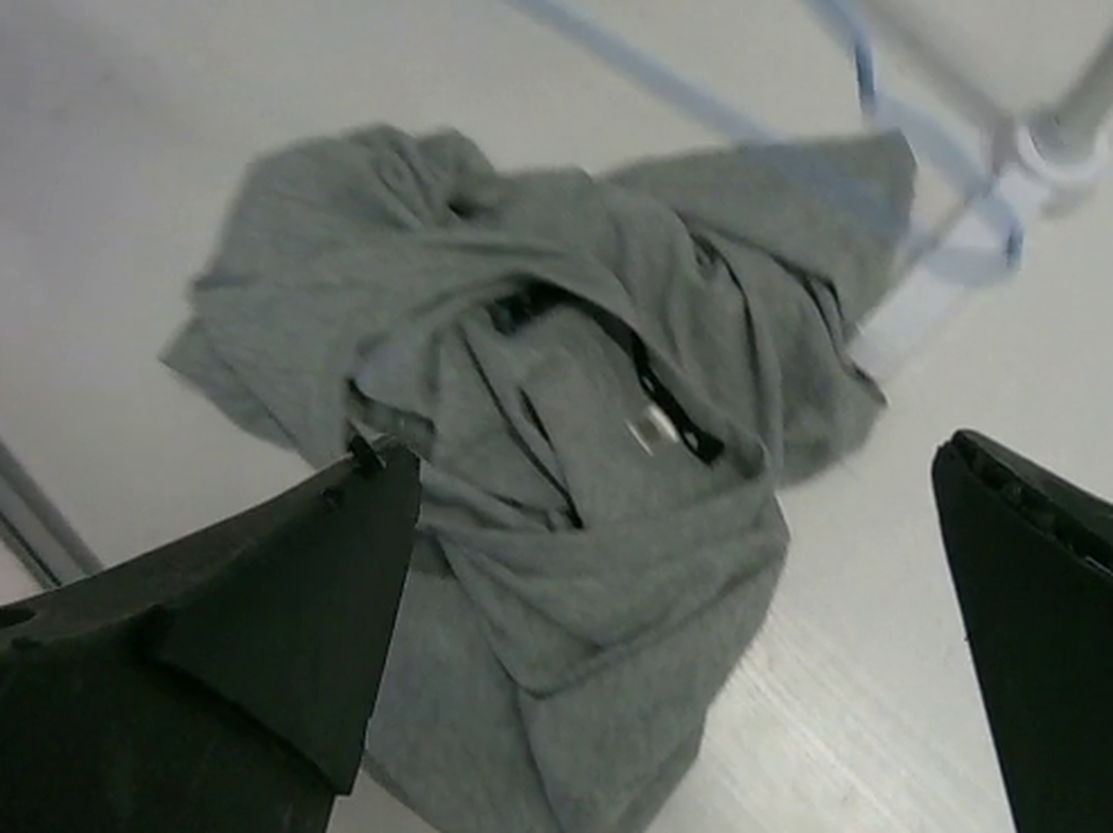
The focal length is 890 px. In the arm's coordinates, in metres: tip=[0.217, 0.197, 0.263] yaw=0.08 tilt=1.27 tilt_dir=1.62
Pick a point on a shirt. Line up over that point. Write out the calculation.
Shirt: at (563, 421)
Spot straight below the gripper: (634, 604)
Error right in the picture ~ -0.030 m
Error up in the picture ~ 0.069 m
Picture right, in the arm's axes = (cos(yaw), sin(yaw)) = (cos(0.08), sin(0.08)) = (0.997, 0.080)
Picture up, in the arm's axes = (-sin(yaw), cos(yaw)) = (-0.080, 0.997)
Move = error right * picture right + error up * picture up = -0.030 * (0.997, 0.080) + 0.069 * (-0.080, 0.997) = (-0.035, 0.066) m
Goal = tip + move = (0.217, 0.197) + (-0.035, 0.066) = (0.182, 0.263) m
Length of the move = sqrt((-0.035)**2 + 0.066**2) = 0.075 m
Already lined up (within 0.02 m)? 0.075 >= 0.02, so no
